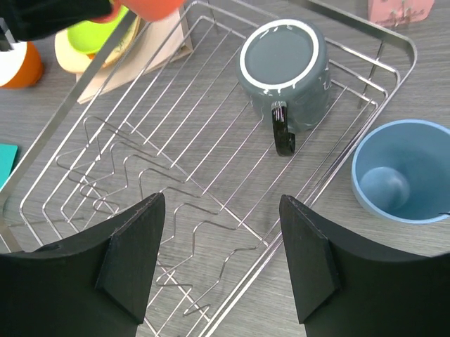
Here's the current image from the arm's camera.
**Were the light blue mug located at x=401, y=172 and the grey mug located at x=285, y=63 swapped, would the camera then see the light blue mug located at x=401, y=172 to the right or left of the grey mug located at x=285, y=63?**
Left

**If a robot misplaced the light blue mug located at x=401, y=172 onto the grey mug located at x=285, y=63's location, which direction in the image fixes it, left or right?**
Right

